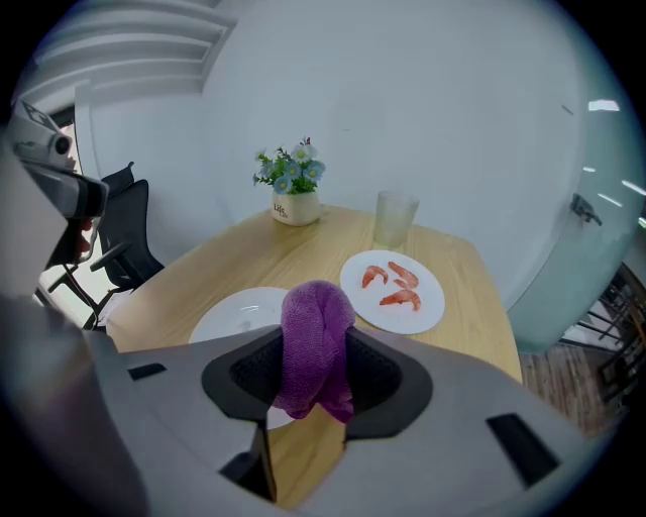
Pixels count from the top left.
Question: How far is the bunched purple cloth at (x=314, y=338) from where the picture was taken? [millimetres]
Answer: Roughly 90 mm.

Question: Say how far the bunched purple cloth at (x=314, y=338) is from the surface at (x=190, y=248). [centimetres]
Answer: Roughly 169 cm.

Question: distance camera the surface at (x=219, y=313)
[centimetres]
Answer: Roughly 16 cm.

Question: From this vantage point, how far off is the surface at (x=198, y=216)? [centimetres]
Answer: Roughly 119 cm.

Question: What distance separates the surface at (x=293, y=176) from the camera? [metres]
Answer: Roughly 0.27 m.

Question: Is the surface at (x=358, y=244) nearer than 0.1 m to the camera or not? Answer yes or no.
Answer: No.

